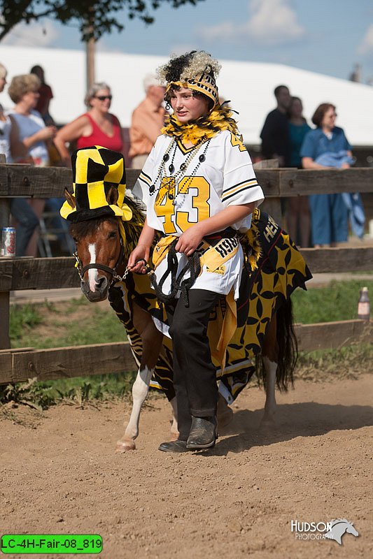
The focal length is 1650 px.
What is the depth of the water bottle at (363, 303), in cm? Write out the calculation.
Edge pixels: (364, 286), (364, 319)
Actual span ≈ 29.9 cm
Apparent span = 319 - 286 = 33 px
Distance from the camera = focal length · actual span / apparent span = 1650 · 29.9 / 33 = 1495.0 cm
